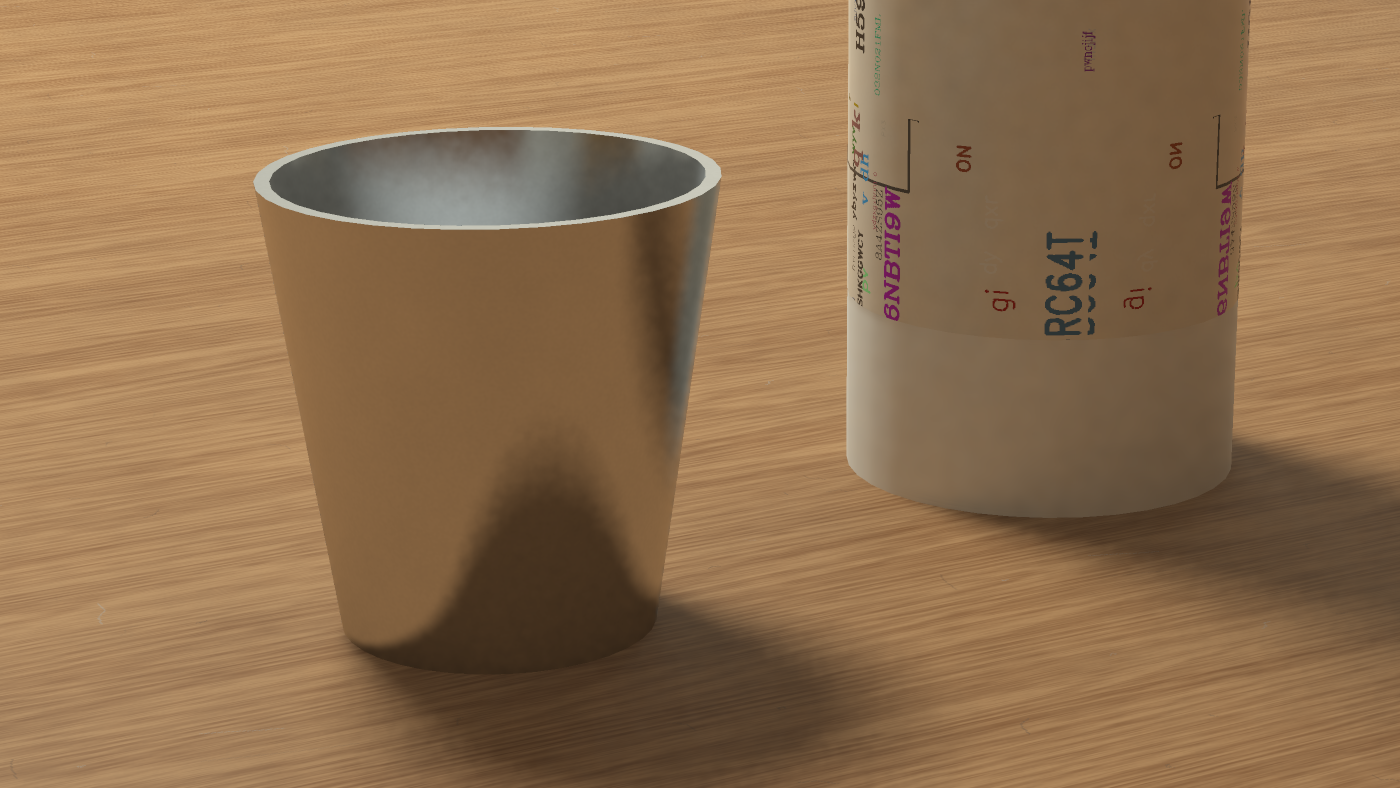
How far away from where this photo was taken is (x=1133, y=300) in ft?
2.287

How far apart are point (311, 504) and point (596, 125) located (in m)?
0.410

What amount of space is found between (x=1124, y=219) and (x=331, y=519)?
7.22 inches

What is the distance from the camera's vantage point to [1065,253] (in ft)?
2.269

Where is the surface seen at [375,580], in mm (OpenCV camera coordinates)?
(-62, 36, 622)

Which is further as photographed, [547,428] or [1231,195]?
[1231,195]

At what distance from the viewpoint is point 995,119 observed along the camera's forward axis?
2.250ft

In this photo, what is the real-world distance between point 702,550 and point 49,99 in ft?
1.780

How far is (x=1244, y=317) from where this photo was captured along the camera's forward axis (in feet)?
2.842

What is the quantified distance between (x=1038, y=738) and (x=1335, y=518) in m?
0.144

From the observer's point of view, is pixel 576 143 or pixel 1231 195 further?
pixel 1231 195

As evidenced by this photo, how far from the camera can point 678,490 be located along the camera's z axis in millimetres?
728

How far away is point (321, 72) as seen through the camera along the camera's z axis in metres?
1.206

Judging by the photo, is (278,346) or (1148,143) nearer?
(1148,143)

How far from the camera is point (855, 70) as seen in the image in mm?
716

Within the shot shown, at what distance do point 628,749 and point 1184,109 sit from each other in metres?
0.199

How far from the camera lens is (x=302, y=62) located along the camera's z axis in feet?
4.019

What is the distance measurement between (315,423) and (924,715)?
0.128 metres

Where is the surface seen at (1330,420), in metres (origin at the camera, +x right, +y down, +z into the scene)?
(0.150, 0.006, 0.776)

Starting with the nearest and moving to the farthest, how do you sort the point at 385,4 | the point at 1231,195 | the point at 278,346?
the point at 1231,195, the point at 278,346, the point at 385,4

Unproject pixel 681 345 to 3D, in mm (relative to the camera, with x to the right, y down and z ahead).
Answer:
(-4, -9, 618)

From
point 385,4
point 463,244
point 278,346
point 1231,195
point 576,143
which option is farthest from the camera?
point 385,4

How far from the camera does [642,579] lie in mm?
632
